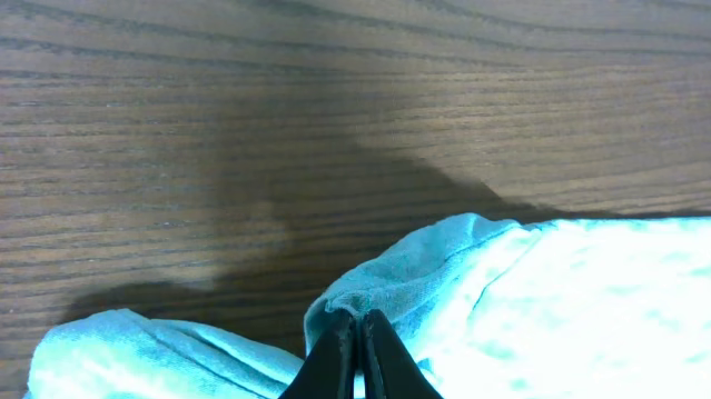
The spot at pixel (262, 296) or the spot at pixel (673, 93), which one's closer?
The spot at pixel (262, 296)
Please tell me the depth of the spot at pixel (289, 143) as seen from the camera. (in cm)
15.8 cm
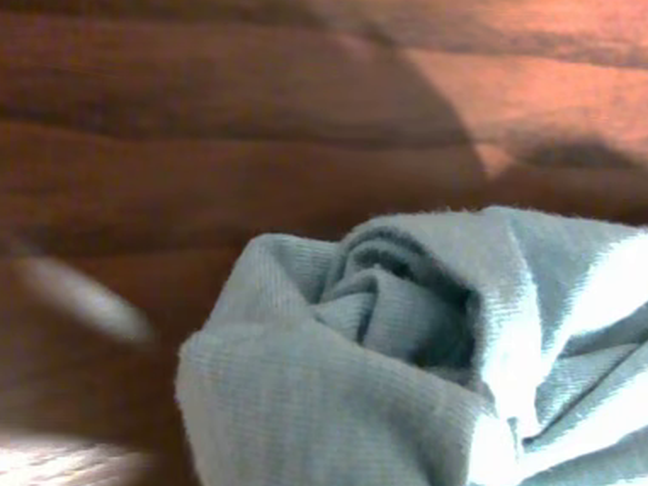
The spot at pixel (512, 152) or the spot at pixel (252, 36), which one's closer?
The spot at pixel (252, 36)
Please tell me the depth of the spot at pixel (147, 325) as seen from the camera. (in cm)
7.5 cm
